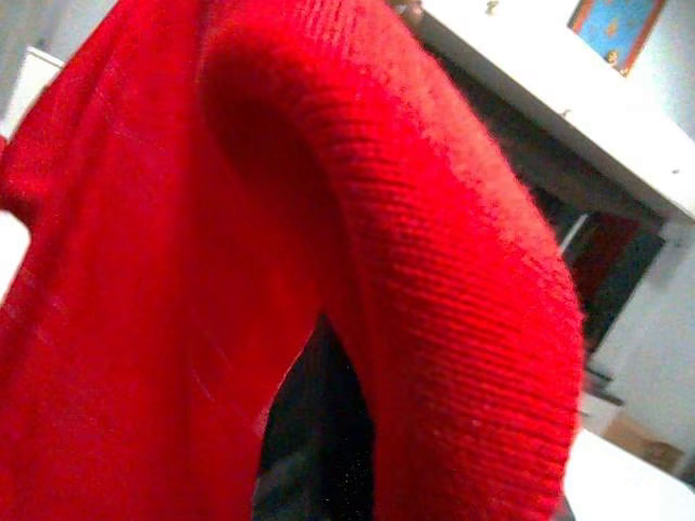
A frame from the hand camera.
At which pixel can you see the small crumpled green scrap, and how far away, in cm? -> Not in the image
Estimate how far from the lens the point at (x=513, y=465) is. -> 5.6 centimeters
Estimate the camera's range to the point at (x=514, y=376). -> 5.6 centimeters
